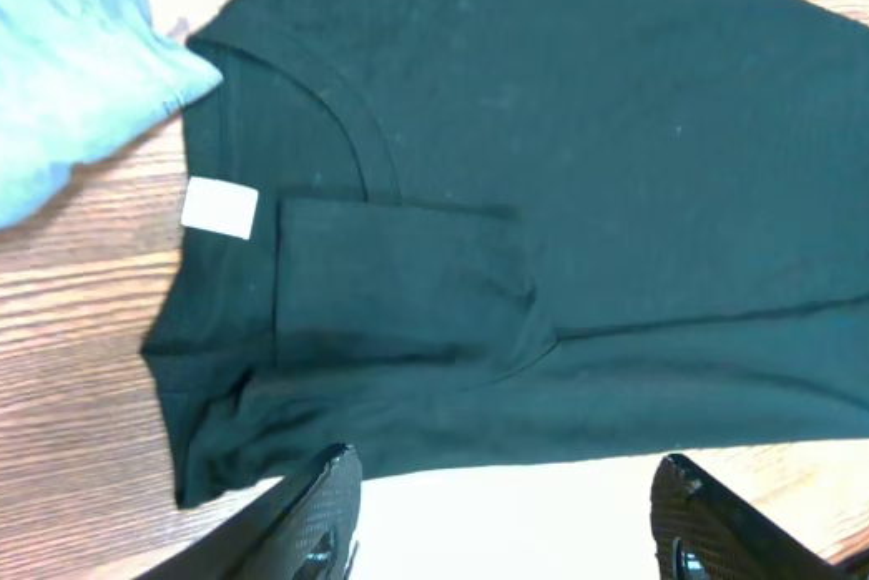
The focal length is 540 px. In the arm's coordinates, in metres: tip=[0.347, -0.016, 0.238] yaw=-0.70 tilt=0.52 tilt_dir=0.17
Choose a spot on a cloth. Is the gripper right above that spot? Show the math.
Cloth: pixel (85, 78)
Going straight down, the gripper lands at: (366, 312)
Gap right in the image ≈ -0.118 m
Gap up in the image ≈ 0.108 m
Image right, in the arm's axes = (cos(yaw), sin(yaw)) = (cos(-0.70), sin(-0.70)) = (0.765, -0.644)
Image up, in the arm's axes = (-sin(yaw), cos(yaw)) = (0.644, 0.765)
Move = gap right × image right + gap up × image up = -0.118 × (0.765, -0.644) + 0.108 × (0.644, 0.765) = (-0.021, 0.159) m
Target = tip + move = (0.347, -0.016) + (-0.021, 0.159) = (0.326, 0.143) m
Length of the move = √((-0.021)² + 0.159²) = 0.160 m
Lined up (within 0.02 m)? 0.160 ≥ 0.02, so no
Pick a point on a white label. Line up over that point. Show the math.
White label: pixel (218, 203)
Going straight down, the gripper lands at: (366, 312)
Gap right in the image ≈ -0.078 m
Gap up in the image ≈ 0.062 m
Image right, in the arm's axes = (cos(yaw), sin(yaw)) = (cos(-0.70), sin(-0.70)) = (0.765, -0.644)
Image up, in the arm's axes = (-sin(yaw), cos(yaw)) = (0.644, 0.765)
Move = gap right × image right + gap up × image up = -0.078 × (0.765, -0.644) + 0.062 × (0.644, 0.765) = (-0.020, 0.098) m
Target = tip + move = (0.347, -0.016) + (-0.020, 0.098) = (0.327, 0.082) m
Length of the move = √((-0.020)² + 0.098²) = 0.100 m
Already lined up (within 0.02 m)? 0.100 ≥ 0.02, so no
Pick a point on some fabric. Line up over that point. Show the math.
Fabric: pixel (610, 181)
Going straight down, the gripper lands at: (366, 312)
Gap right in the image ≈ 0.167 m
Gap up in the image ≈ 0.087 m
Image right, in the arm's axes = (cos(yaw), sin(yaw)) = (cos(-0.70), sin(-0.70)) = (0.765, -0.644)
Image up, in the arm's axes = (-sin(yaw), cos(yaw)) = (0.644, 0.765)
Move = gap right × image right + gap up × image up = 0.167 × (0.765, -0.644) + 0.087 × (0.644, 0.765) = (0.184, -0.041) m
Target = tip + move = (0.347, -0.016) + (0.184, -0.041) = (0.531, -0.057) m
Length of the move = √(0.184² + (-0.041)²) = 0.189 m
Already lined up (within 0.02 m)? 0.189 ≥ 0.02, so no
